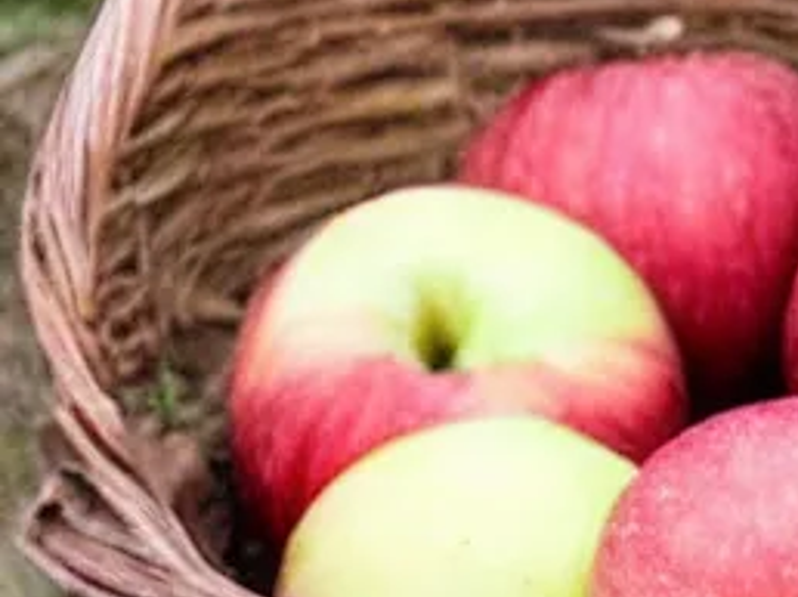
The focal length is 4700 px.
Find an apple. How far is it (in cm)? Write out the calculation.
Position in the image: (440, 338)
Opposite edges: (230, 378), (654, 301)
Apparent size = √((654 - 230)² + (378 - 301)²) = 431 px
Real size ≈ 7.4 cm
Distance from the camera = focal length · real size / apparent size = 4700 · 7.4 / 431 = 80.7 cm
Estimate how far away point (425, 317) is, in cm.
81.0
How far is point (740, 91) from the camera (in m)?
0.85
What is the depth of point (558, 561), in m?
0.75
